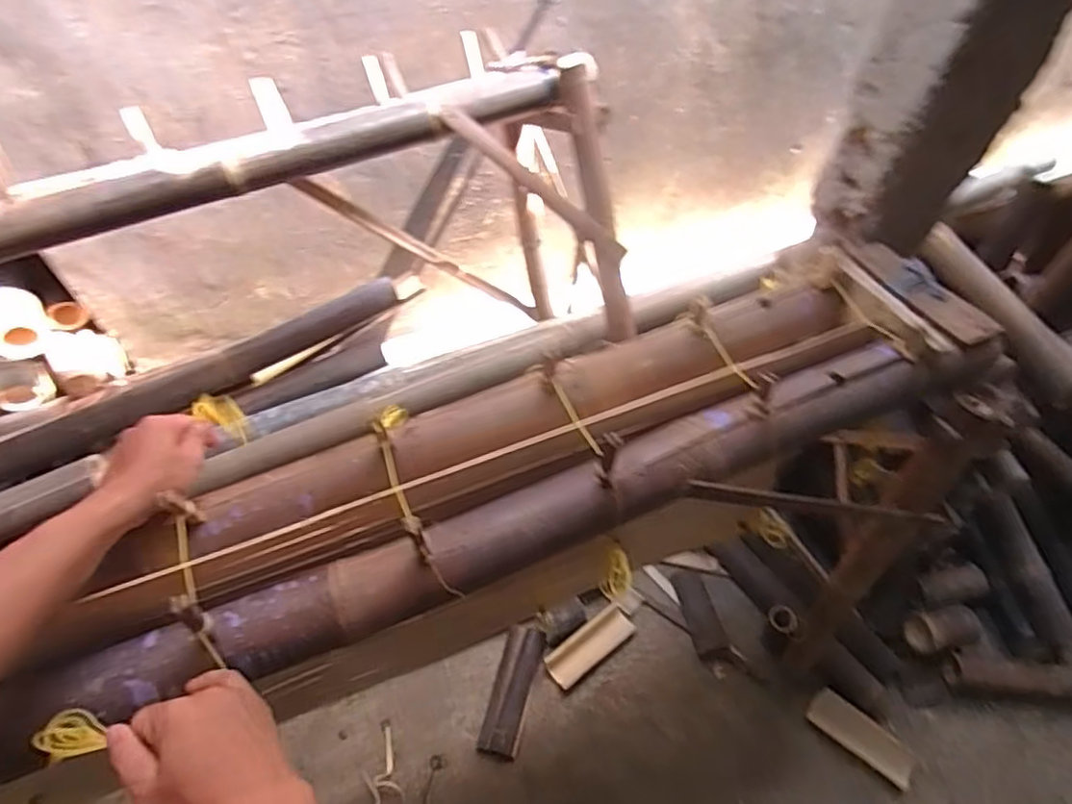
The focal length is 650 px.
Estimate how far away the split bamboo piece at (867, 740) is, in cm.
134.2
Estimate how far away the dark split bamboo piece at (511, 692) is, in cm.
140.7
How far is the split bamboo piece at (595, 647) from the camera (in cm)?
144.9
